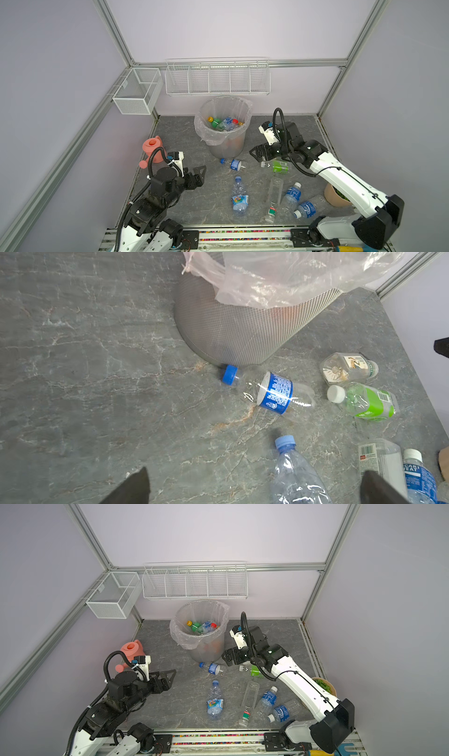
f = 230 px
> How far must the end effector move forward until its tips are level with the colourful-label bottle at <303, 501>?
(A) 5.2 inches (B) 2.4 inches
(A) 5.2 inches
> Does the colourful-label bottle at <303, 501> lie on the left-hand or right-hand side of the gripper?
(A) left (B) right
(B) right
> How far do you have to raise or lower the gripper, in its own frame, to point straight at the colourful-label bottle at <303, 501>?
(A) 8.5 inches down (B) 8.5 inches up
(A) 8.5 inches down
